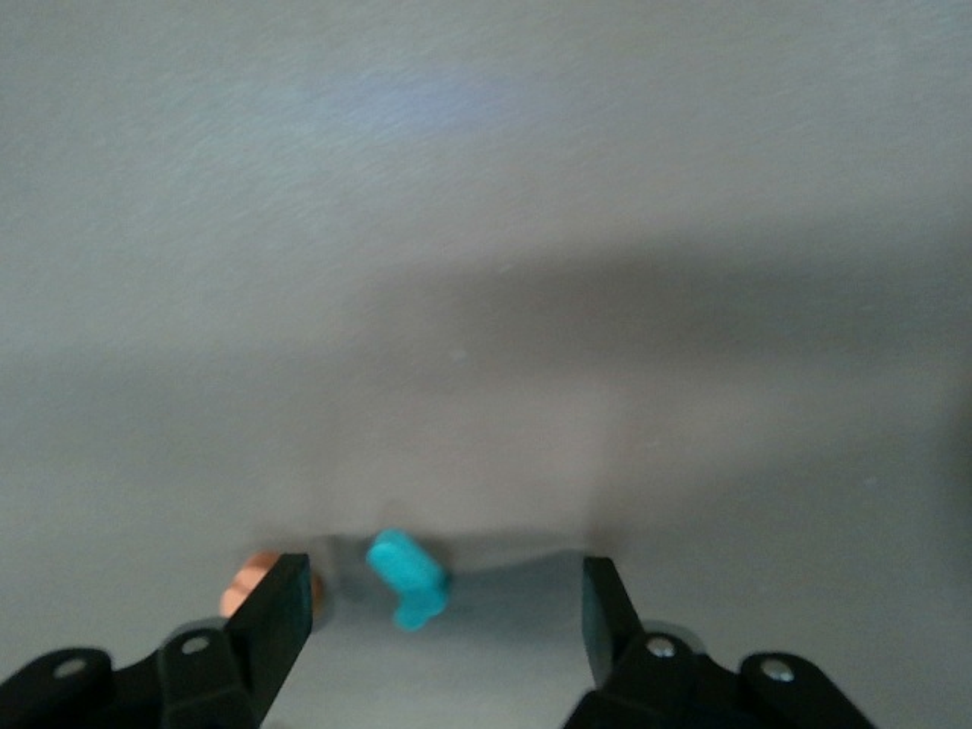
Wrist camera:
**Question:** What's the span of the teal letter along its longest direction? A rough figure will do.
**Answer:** 1 in

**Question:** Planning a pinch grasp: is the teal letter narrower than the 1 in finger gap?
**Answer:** yes

